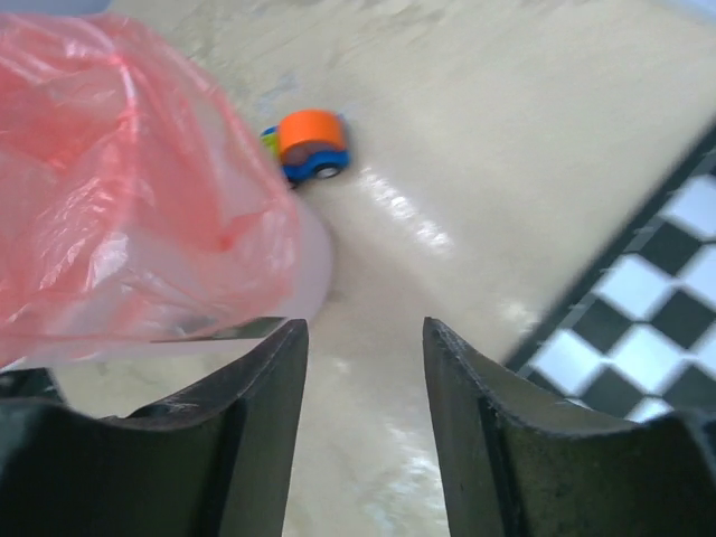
Let me check the distance from the spot at pixel x=489, y=397 to the spot at pixel x=470, y=18. Report lengths in cm. Leave out the unit.

43.7

What's the distance from my viewpoint to the spot at pixel x=693, y=78? Report lengths in cm. Leave out the unit.

34.0

Can you tell how far the spot at pixel x=489, y=397 is from the camera? Report lengths in cm. Leave out the unit.

8.2

